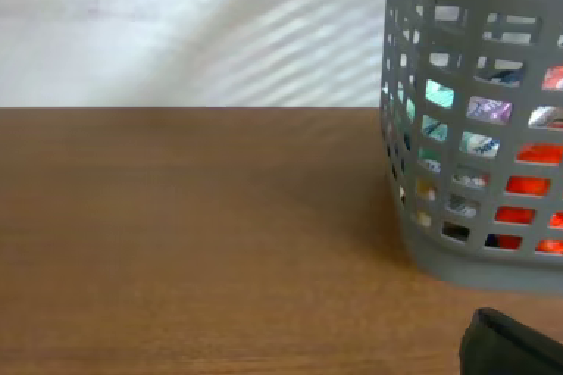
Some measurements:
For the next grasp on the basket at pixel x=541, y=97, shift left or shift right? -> Right.
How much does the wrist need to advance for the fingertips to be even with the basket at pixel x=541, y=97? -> The basket at pixel x=541, y=97: 6.7 inches.
